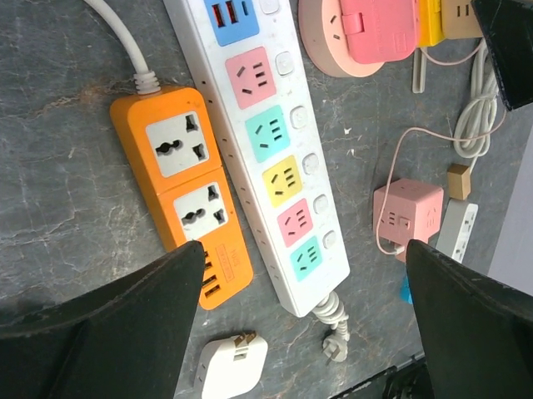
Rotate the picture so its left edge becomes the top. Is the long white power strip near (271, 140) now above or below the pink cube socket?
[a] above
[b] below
[a] above

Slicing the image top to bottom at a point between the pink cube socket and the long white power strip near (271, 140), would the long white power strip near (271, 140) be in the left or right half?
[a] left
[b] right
[a] left

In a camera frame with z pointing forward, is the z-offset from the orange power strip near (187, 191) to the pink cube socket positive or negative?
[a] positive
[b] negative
[a] positive

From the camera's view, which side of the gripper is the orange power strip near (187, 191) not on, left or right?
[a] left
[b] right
[b] right

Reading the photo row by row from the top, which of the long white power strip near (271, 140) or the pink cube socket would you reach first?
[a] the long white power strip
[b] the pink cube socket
[a] the long white power strip

